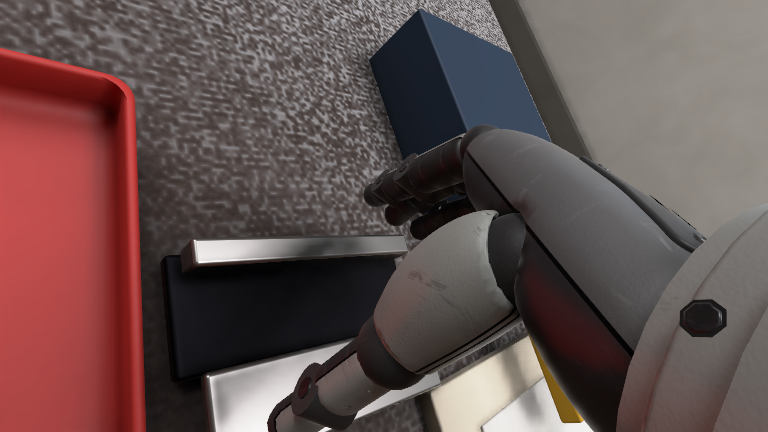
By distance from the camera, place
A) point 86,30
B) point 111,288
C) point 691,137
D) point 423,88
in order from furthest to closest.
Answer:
point 691,137 > point 423,88 > point 86,30 > point 111,288

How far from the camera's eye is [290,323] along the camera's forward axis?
188 millimetres

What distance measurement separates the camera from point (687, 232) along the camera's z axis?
6.3 centimetres

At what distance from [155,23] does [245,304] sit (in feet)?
0.510

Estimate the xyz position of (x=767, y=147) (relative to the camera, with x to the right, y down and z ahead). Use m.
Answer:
(2.184, -0.390, 2.291)

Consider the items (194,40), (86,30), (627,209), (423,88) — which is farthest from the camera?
(423,88)

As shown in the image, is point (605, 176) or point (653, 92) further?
point (653, 92)

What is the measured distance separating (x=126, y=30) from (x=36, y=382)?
0.162 meters

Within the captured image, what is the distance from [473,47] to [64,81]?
0.275m

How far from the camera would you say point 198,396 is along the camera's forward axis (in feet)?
0.522

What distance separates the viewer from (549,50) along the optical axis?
3.119 m

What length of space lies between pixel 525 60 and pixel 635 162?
1.124 m

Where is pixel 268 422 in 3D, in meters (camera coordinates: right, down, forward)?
(-0.034, 0.061, 0.118)

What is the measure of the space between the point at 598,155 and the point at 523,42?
3.477ft

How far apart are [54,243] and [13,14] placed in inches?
4.07

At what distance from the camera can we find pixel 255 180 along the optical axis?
8.45 inches

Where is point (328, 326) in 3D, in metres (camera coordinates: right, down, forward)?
(-0.028, 0.055, 0.201)

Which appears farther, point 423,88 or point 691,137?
point 691,137

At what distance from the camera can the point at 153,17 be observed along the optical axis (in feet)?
0.694

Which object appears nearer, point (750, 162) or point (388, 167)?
point (388, 167)

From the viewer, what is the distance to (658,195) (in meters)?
2.670

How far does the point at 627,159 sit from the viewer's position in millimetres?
2785

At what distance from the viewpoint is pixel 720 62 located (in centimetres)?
241.5
